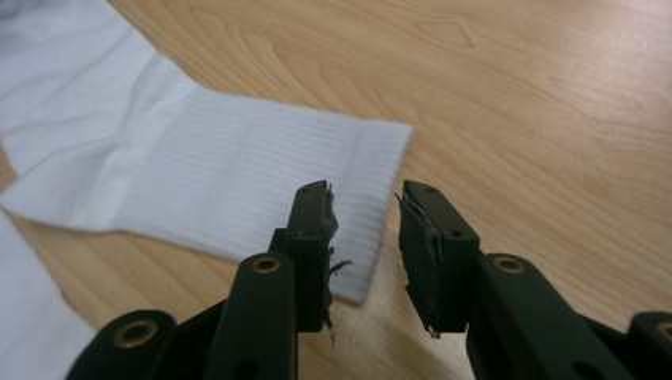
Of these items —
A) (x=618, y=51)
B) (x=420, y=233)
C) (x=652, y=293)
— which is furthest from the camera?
(x=618, y=51)

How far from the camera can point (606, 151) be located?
0.14 meters

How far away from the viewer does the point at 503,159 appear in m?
0.14

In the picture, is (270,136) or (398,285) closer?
(398,285)

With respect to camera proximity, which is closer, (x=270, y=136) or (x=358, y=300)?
(x=358, y=300)

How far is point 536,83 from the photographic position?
0.504 feet

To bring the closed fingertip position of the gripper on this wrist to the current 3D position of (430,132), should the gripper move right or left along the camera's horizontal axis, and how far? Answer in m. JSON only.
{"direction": "right", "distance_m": 0.031}

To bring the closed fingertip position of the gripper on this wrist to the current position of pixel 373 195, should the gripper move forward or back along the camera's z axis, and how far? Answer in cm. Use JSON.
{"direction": "forward", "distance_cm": 2.2}

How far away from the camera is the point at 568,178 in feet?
0.43

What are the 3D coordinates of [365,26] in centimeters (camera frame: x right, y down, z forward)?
(1.6, -8.5, 17.8)

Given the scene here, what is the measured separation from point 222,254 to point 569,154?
5.54 inches

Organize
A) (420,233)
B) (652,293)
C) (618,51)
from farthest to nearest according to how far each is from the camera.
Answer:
(618,51)
(652,293)
(420,233)

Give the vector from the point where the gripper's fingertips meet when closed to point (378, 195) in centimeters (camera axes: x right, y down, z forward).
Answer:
(0.8, -0.4, 2.2)

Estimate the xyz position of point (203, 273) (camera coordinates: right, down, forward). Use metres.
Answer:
(-0.048, 0.030, 0.125)

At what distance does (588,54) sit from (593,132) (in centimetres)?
4.5

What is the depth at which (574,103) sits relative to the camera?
0.15 meters

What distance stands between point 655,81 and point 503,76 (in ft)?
0.21

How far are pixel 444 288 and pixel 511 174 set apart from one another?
0.259 ft

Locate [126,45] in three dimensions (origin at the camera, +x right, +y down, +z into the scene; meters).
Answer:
(-0.112, -0.078, 0.183)

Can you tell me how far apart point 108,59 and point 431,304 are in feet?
0.65

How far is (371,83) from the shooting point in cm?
16.0

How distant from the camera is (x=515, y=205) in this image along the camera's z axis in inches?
5.06

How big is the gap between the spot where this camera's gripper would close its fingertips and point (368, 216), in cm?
1.9

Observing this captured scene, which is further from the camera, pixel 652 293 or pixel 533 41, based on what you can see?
pixel 533 41

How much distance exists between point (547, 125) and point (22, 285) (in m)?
0.22

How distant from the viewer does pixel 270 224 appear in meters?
0.13

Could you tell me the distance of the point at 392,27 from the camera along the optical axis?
6.93 inches
